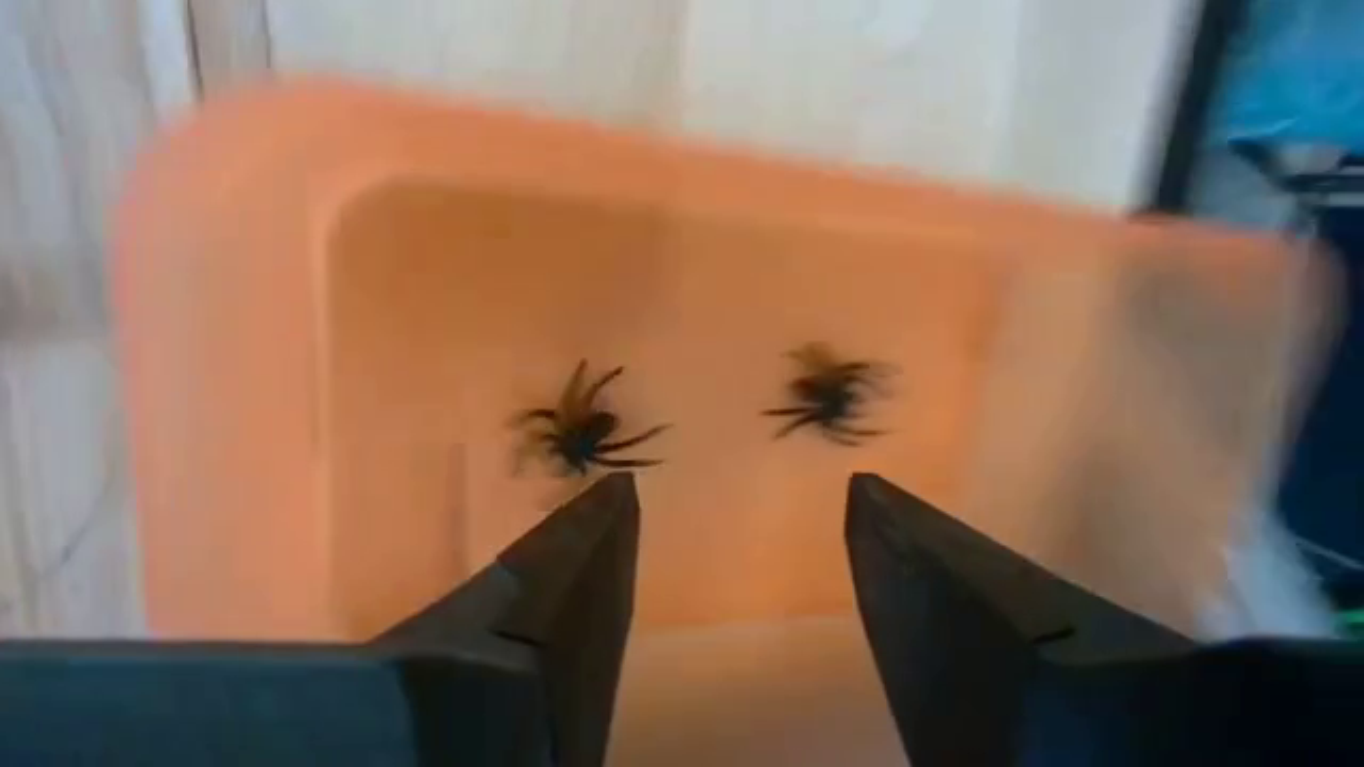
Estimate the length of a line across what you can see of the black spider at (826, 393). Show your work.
True span ≈ 2.2 cm
Endpoints: (821, 432), (832, 354)
Span in the image = √((832 − 821)² + (432 − 354)²) = 79 px
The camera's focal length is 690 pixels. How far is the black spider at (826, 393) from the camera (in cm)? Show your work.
Distance from the camera = focal length × true span ÷ span in the image = 690 × 2.2 ÷ 79 = 19.2 cm
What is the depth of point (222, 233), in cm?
13.2
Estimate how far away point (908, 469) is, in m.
0.208
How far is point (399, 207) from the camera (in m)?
0.141
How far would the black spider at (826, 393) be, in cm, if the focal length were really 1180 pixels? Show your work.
Distance from the camera = focal length × true span ÷ span in the image = 1180 × 2.2 ÷ 79 = 32.9 cm
